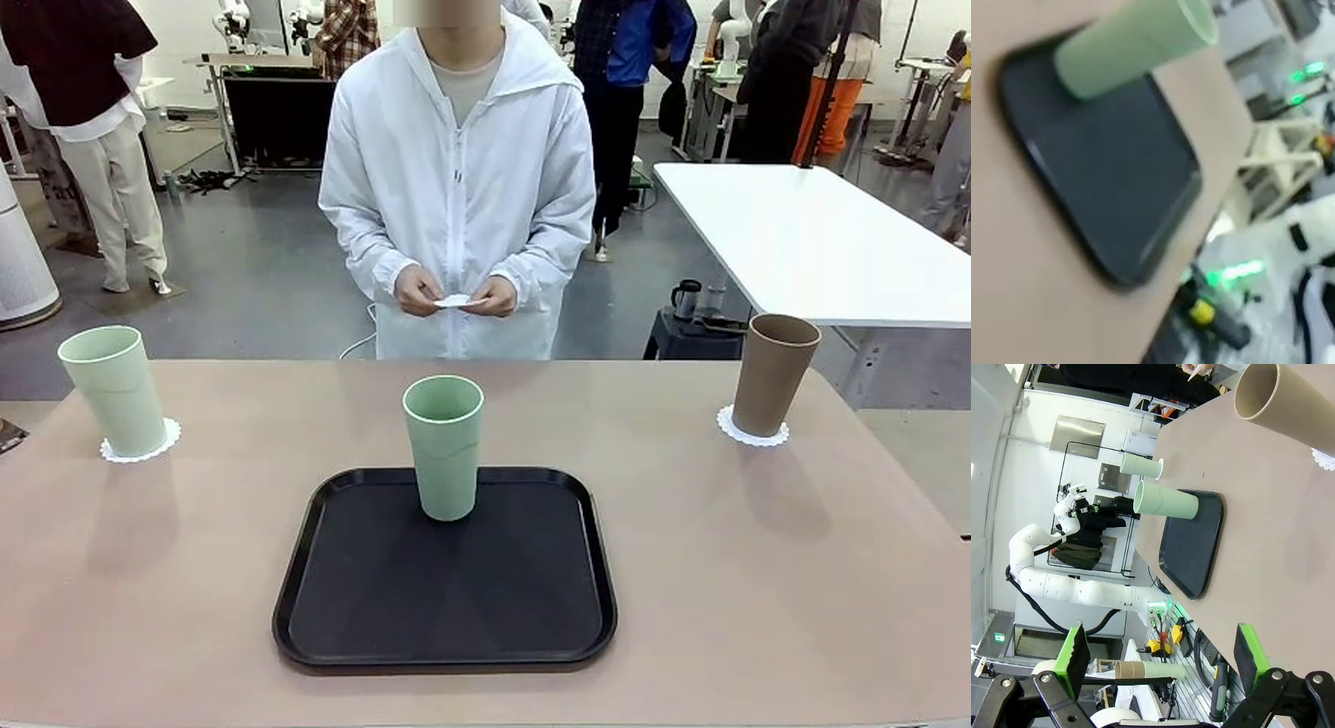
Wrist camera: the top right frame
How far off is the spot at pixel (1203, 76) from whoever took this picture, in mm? Close to 1088 millimeters.
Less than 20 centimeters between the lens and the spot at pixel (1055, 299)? no
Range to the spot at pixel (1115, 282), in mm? Roughly 581 millimeters from the viewpoint.
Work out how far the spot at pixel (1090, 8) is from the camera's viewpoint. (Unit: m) I'd estimate 0.770 meters.
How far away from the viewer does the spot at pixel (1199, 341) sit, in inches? Looks like 38.0 inches.
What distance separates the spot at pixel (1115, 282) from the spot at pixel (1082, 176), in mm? Around 109 millimeters.
